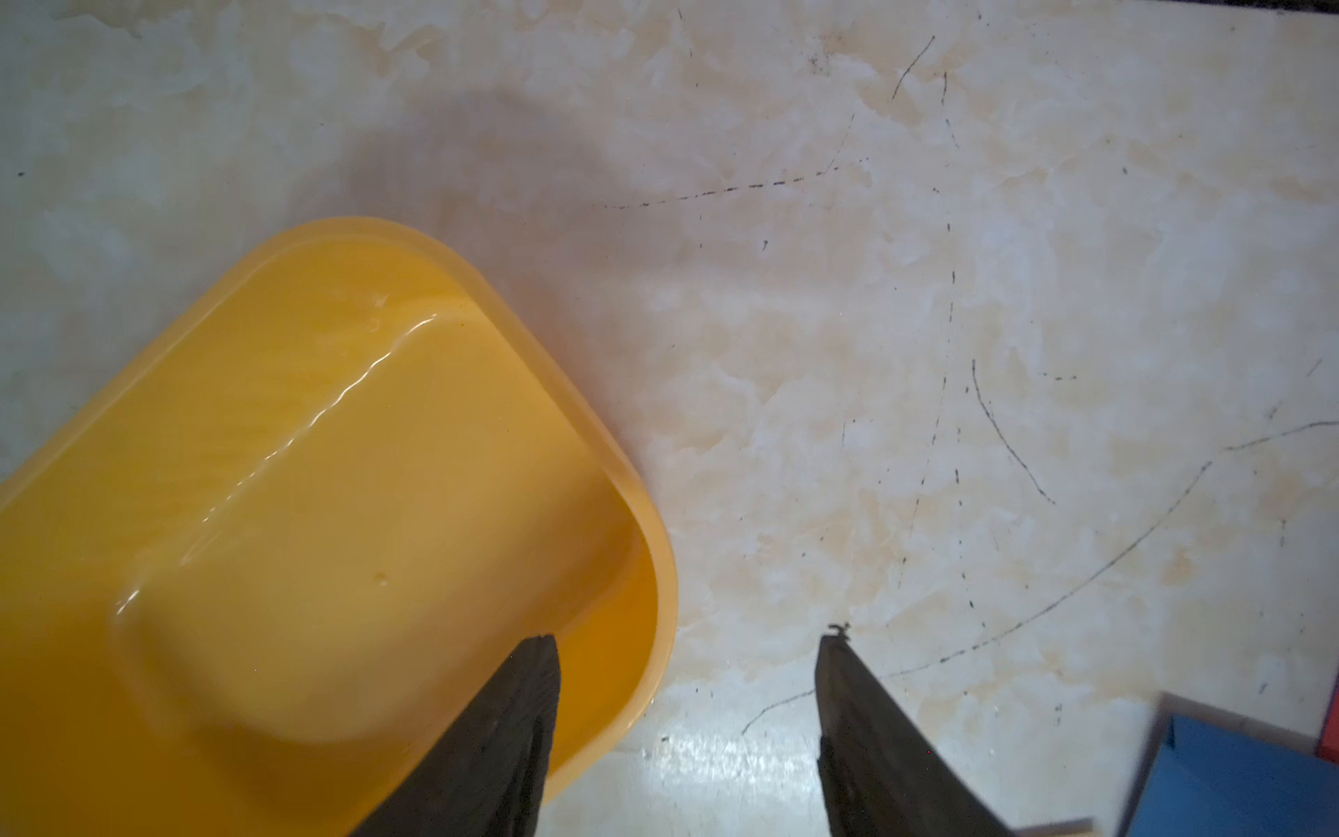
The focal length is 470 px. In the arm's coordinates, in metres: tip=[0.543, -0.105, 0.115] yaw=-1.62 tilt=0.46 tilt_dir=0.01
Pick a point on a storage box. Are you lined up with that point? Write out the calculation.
Storage box: pixel (664, 552)
Spot straight below the gripper: (679, 598)
Gap right in the image ~ -0.004 m
Gap up in the image ~ 0.012 m
Image right, in the arm's axes = (cos(yaw), sin(yaw)) = (cos(-1.62), sin(-1.62)) = (-0.049, -0.999)
Image up, in the arm's axes = (-sin(yaw), cos(yaw)) = (0.999, -0.049)
Move = gap right * image right + gap up * image up = -0.004 * (-0.049, -0.999) + 0.012 * (0.999, -0.049) = (0.012, 0.003) m
Goal = tip + move = (0.543, -0.105) + (0.012, 0.003) = (0.555, -0.102) m
Distance to move = sqrt(0.012**2 + 0.003**2) = 0.012 m
Lined up (within 0.02 m)? 0.012 < 0.02, so yes
